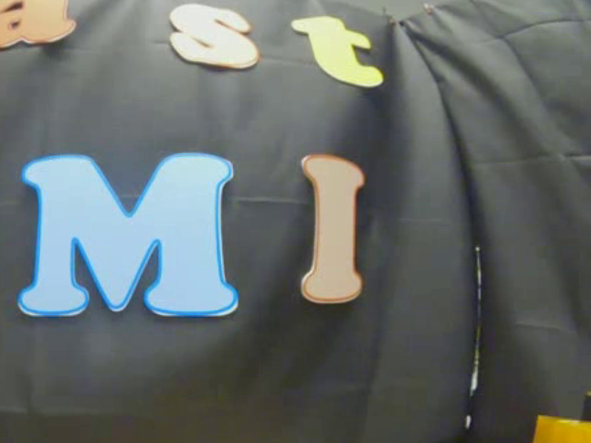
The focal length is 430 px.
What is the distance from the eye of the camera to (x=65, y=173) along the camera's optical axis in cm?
62.8

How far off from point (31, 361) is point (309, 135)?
2.388 ft

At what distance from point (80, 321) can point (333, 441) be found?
576 mm

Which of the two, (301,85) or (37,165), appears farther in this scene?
(301,85)

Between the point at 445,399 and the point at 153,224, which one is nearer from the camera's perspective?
the point at 153,224

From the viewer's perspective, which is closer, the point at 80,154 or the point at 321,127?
the point at 80,154

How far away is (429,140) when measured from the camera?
1.036m

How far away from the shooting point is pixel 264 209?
0.791 meters

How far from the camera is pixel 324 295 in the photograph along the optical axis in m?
0.802

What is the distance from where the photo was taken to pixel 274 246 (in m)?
0.782

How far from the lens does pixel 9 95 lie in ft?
2.060

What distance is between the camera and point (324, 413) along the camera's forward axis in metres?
0.773

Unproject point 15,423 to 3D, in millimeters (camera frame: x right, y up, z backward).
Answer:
(-431, -361, -492)

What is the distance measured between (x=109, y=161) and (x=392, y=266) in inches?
24.50

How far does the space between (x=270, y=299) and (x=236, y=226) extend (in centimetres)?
15.9

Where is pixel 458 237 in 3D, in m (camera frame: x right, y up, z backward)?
(0.404, -0.015, -0.994)

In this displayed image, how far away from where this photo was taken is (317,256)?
0.814 meters

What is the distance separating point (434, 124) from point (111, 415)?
105.1cm

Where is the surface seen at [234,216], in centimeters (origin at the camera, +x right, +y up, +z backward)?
(-10.7, 1.0, -75.7)

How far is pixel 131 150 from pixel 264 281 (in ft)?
1.142

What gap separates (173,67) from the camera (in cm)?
79.3
